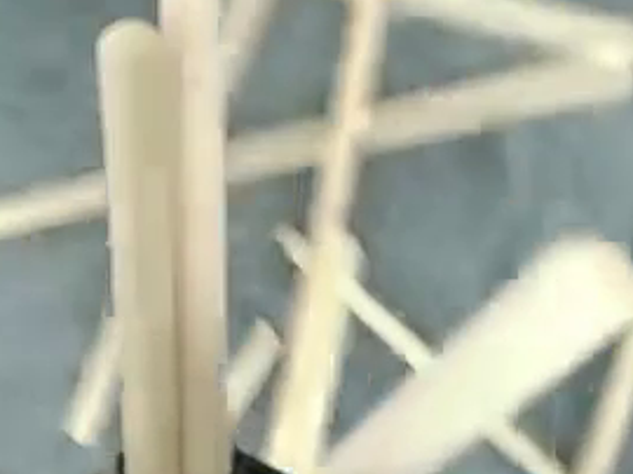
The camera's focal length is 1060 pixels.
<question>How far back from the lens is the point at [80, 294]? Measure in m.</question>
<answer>About 0.223 m.</answer>
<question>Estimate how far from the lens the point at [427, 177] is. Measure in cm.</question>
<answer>It's 21.1 cm away.</answer>
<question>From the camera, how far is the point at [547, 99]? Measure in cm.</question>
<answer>Close to 20.6 cm.</answer>
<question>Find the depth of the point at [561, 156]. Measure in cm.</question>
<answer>I'd estimate 20.8 cm.</answer>
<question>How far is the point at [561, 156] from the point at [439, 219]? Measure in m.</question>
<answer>approx 0.025 m</answer>
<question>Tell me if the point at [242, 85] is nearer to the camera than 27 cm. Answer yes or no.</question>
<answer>yes</answer>
